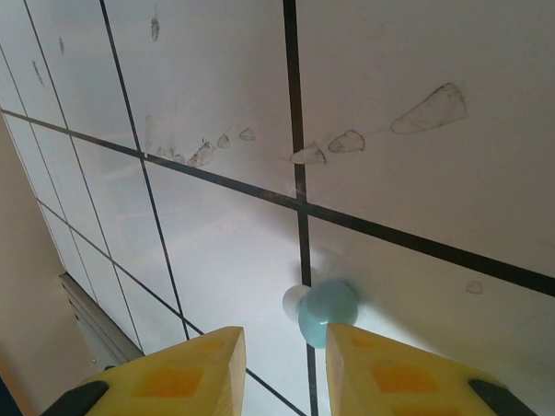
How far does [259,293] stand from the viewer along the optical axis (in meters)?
0.14

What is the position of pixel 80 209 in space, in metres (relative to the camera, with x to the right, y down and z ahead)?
(-0.158, 0.001, 0.290)

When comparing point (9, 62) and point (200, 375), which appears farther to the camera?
point (9, 62)

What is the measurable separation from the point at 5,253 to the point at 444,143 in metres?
0.55

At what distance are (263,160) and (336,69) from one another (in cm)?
3.8

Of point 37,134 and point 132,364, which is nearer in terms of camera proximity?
point 132,364

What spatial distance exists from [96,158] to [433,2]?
206 millimetres

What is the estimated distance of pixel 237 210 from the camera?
5.15 inches

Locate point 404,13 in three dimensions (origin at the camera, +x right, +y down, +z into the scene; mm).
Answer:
(24, -36, 67)

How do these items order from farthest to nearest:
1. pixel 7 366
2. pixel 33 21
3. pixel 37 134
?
pixel 7 366, pixel 37 134, pixel 33 21

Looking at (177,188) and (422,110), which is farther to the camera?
(177,188)

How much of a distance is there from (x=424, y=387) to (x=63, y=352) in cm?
62.7

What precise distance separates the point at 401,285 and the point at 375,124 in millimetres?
40

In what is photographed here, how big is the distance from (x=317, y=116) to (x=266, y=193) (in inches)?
1.33

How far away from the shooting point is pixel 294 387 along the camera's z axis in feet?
0.49

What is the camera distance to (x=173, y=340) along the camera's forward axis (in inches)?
9.58

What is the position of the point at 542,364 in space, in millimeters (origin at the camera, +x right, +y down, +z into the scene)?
(54, 32, 73)

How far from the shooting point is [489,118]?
63 mm

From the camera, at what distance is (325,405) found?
13.7 centimetres

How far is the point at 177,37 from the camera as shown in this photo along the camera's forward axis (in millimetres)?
118

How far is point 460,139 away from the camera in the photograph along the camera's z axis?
2.68 inches

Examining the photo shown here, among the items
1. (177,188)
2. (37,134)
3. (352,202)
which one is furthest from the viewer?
(37,134)

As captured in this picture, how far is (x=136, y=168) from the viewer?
0.18 meters
